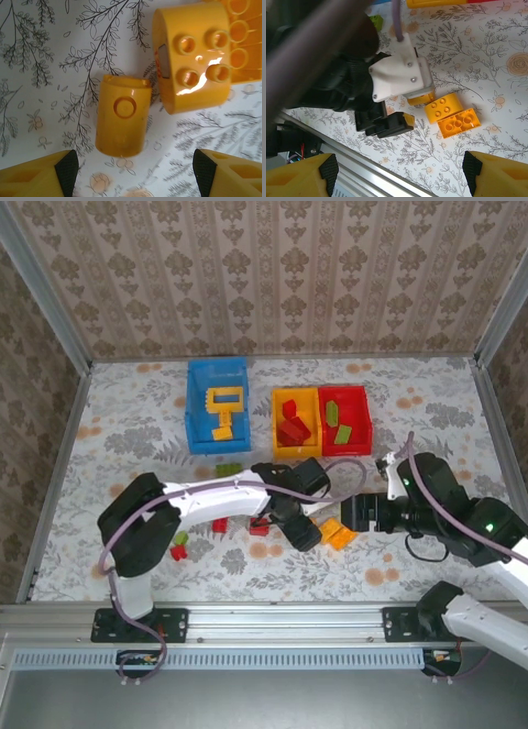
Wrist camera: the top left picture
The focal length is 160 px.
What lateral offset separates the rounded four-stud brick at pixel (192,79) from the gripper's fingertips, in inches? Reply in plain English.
The off-center distance of the rounded four-stud brick at pixel (192,79) from the gripper centerline is 1.1 in to the right.

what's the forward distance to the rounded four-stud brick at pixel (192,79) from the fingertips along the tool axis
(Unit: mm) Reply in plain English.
To be level with the rounded four-stud brick at pixel (192,79), the gripper must still advance 8 mm.

